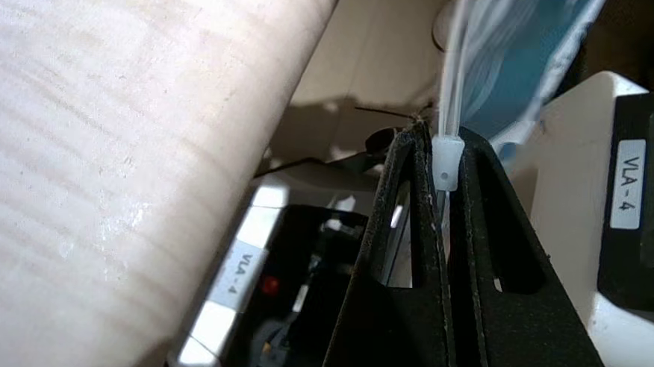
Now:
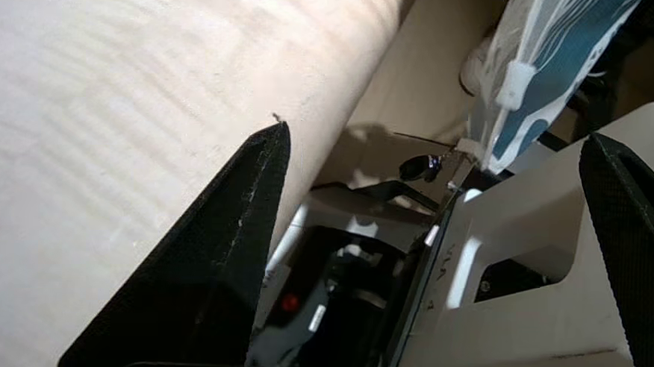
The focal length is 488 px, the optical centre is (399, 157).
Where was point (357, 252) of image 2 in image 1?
[338, 226]
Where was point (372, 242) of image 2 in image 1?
[351, 216]
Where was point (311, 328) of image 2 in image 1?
[295, 308]
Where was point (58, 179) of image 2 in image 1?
out of view
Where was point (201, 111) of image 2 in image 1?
[106, 120]
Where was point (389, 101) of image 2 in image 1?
[360, 67]
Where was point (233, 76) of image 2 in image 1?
[141, 76]
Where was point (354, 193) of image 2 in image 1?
[329, 167]
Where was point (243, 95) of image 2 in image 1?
[154, 97]
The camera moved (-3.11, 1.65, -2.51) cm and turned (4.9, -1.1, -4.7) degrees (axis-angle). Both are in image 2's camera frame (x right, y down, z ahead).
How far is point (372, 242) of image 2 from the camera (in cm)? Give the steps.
In image 1: (351, 216)
Lens distortion: small
Corrected for the turn = (351, 216) rotated by (-4.9, 1.1, 4.7) degrees = (353, 255)
Parallax in x = 353 - 372 = -19 px
Pixels from centre = 353 - 399 = -46 px
Depth = (focal length * move right - pixels from centre * move ahead) / parallax = (488 * (-3.11) - (-46) * (-2.51)) / (-19) = (-1517.68 - 115.46) / (-19) = -1633.14 / (-19) = 86.0 cm
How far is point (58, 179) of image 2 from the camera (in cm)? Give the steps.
In image 1: out of view, so can't triangulate
Depth ≈ 23.3 cm
